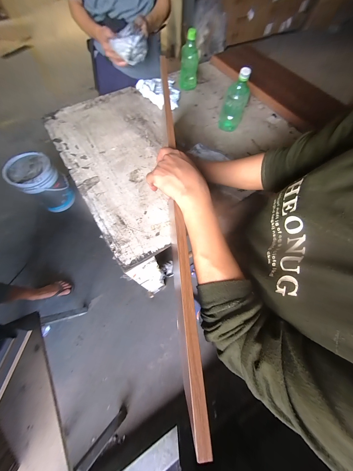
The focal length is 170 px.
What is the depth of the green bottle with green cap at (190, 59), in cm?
74.1
